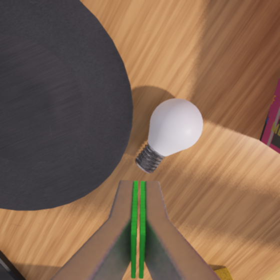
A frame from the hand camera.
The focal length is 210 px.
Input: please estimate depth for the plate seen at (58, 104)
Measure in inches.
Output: approximately 5.8 in
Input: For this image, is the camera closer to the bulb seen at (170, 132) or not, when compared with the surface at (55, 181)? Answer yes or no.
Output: yes
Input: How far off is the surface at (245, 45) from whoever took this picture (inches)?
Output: approximately 5.7 in
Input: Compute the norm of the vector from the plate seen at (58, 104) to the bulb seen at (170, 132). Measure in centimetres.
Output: approximately 7.9 cm
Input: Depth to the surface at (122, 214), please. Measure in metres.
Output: approximately 0.071 m
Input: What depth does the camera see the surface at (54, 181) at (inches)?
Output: approximately 6.3 in
